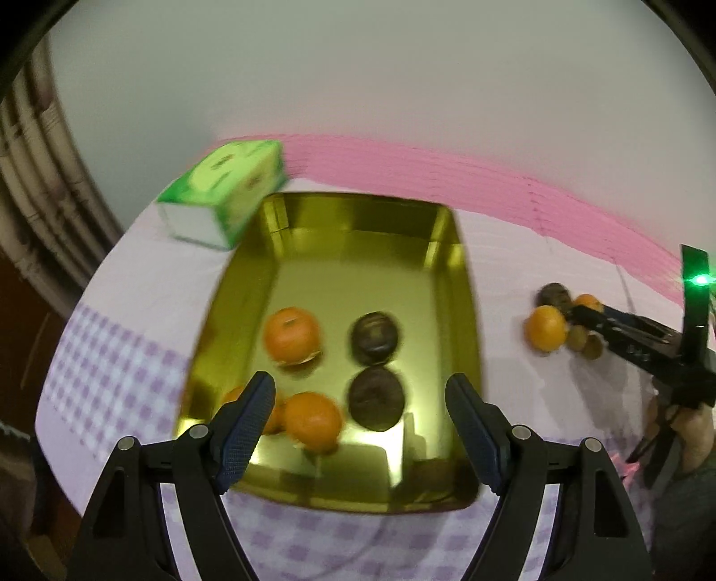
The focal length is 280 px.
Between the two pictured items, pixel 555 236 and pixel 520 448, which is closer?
pixel 520 448

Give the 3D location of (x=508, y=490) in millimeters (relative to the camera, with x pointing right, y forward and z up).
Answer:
(37, 48, -46)

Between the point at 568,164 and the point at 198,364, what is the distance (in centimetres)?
54.4

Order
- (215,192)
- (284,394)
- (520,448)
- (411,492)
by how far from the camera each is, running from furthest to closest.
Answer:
(215,192), (284,394), (411,492), (520,448)

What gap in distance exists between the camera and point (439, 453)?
0.539ft

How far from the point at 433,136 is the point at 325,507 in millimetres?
459

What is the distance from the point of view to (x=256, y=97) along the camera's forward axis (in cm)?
35.0

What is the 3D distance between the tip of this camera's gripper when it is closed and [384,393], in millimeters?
39

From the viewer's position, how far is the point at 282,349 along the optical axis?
0.176 meters

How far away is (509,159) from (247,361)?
1.484 feet

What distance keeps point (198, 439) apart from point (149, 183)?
0.809 metres

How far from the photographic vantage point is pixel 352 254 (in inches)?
10.06

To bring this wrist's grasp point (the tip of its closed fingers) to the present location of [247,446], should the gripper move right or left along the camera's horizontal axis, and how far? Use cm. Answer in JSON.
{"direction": "left", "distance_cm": 3.7}

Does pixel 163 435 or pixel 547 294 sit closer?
pixel 163 435

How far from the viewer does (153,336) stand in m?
0.201

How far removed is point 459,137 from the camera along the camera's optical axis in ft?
1.146

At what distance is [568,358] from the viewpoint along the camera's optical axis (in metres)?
0.202

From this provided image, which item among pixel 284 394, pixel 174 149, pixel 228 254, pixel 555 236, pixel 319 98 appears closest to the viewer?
pixel 284 394

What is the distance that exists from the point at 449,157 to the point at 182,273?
398 mm

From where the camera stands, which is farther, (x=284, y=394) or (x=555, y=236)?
(x=555, y=236)

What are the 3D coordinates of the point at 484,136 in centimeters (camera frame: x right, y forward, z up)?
(19.3, 33.4, 25.5)

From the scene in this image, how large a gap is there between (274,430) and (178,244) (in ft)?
0.792

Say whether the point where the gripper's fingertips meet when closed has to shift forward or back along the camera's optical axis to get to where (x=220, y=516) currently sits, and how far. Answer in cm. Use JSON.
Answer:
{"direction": "back", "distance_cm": 8.9}

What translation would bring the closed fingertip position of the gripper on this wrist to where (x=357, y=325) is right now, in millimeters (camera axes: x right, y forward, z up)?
(-1, 66, 18)

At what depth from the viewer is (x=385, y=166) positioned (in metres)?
0.349

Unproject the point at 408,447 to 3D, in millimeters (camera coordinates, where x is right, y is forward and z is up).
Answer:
(34, 167, -99)

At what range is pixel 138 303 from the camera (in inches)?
8.70
